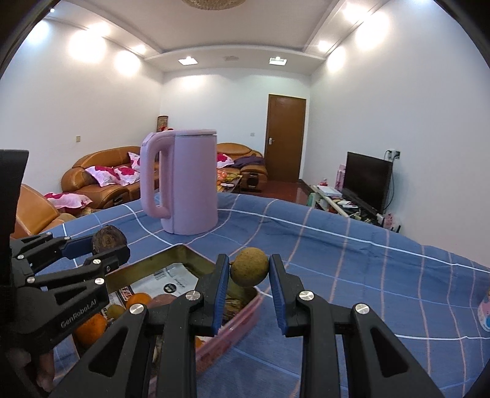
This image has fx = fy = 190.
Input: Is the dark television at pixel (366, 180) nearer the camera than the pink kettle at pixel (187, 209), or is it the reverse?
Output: pink kettle
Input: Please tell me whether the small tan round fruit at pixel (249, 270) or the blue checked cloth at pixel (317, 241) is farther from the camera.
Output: blue checked cloth
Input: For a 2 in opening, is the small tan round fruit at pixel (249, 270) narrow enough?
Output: Yes.
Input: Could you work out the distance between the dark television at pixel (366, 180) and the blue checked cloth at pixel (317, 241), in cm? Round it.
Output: 154
